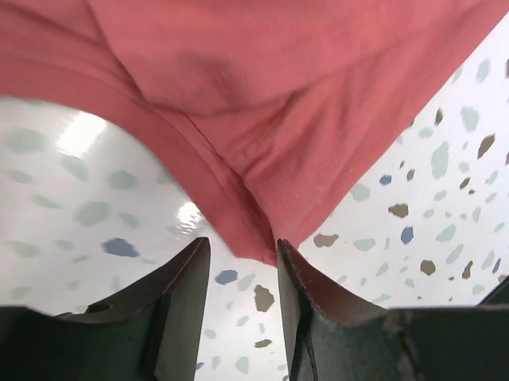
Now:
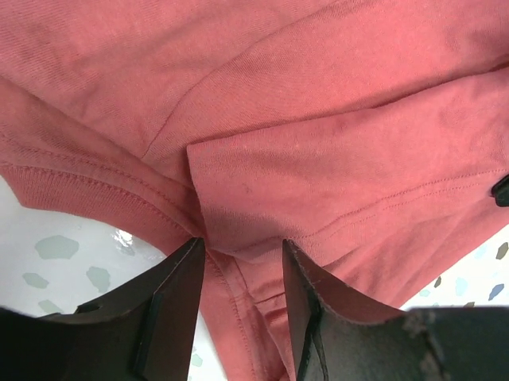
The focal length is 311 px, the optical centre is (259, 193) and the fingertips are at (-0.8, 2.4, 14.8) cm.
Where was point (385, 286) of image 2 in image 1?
[356, 113]
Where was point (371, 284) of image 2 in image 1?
[341, 115]
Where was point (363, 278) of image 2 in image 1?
[332, 112]
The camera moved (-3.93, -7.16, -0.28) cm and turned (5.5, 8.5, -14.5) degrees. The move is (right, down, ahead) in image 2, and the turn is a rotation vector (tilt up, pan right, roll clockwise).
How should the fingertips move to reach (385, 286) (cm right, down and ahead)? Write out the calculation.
In image 1: (356, 113)
Lens distortion: small
With the camera's turn undone = (356, 113) rotated by (-5.5, -8.5, 14.5) degrees = (319, 166)
Disparity in y = 166 - 286 = -120 px
Pixels from centre = 166 - 193 = -27 px
Depth = (focal length * move down - pixels from centre * move ahead) / disparity = (311 * (-7.16) - (-27) * (-0.28)) / (-120) = (-2226.76 - 7.56) / (-120) = -2234.32 / (-120) = 18.6 cm
Right of the camera = (x - centre x) * depth / focal length = (385 - 259) * 18.6 / 311 = 7.5 cm
Down from the camera = (y - centre y) * depth / focal length = (286 - 193) * 18.6 / 311 = 5.6 cm
Offset = (right, down, depth) - fingertips = (7.5, 5.6, 18.6) - (-0.8, 2.4, 14.8) = (8.3, 3.2, 3.8) cm
Between the fingers? no
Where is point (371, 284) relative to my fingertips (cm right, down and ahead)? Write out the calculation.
In image 1: (341, 115)
Lens distortion: small
With the camera's turn undone = (341, 115) rotated by (-5.5, -8.5, 14.5) degrees = (305, 164)
Disparity in y = 164 - 284 = -120 px
Pixels from centre = 164 - 193 = -29 px
Depth = (focal length * move down - pixels from centre * move ahead) / disparity = (311 * (-7.16) - (-29) * (-0.28)) / (-120) = (-2226.76 - 8.12) / (-120) = -2234.88 / (-120) = 18.6 cm
Right of the camera = (x - centre x) * depth / focal length = (371 - 259) * 18.6 / 311 = 6.7 cm
Down from the camera = (y - centre y) * depth / focal length = (284 - 193) * 18.6 / 311 = 5.4 cm
Offset = (right, down, depth) - fingertips = (6.7, 5.4, 18.6) - (-0.8, 2.4, 14.8) = (7.5, 3.0, 3.8) cm
Between the fingers? no
